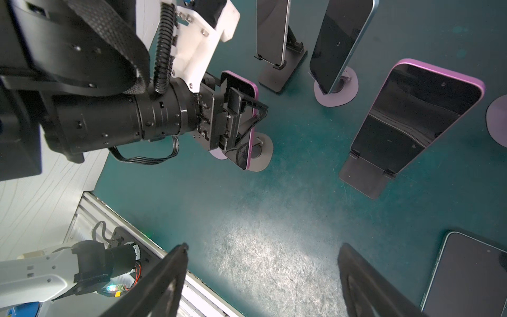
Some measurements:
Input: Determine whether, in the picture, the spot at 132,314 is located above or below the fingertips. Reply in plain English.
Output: The spot at 132,314 appears below the fingertips in the picture.
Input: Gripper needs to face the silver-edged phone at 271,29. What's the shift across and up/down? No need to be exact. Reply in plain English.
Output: 21 mm to the right and 129 mm up to line up with the silver-edged phone at 271,29.
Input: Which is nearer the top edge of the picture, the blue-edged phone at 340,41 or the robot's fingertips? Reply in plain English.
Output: The blue-edged phone at 340,41 is closer to the top edge than the robot's fingertips.
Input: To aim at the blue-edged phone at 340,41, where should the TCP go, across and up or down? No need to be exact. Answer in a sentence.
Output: It needs 111 mm to the right and 106 mm up.
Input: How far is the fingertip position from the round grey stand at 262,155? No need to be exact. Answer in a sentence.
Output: Distance is 303 mm.
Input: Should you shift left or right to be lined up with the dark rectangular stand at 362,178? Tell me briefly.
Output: Right, no doubt.
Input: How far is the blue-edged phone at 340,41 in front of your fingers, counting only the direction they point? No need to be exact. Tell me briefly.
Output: About 222 mm along the axis.
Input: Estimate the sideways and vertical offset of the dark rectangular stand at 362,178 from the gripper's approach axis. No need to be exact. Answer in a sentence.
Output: The alignment correction needed for the dark rectangular stand at 362,178 in the gripper's frame is 176 mm to the right and 89 mm down.
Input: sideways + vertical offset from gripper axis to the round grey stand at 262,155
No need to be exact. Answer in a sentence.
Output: The sideways and vertical offset from the gripper's axis to the round grey stand at 262,155 is 4 mm to the right and 94 mm down.
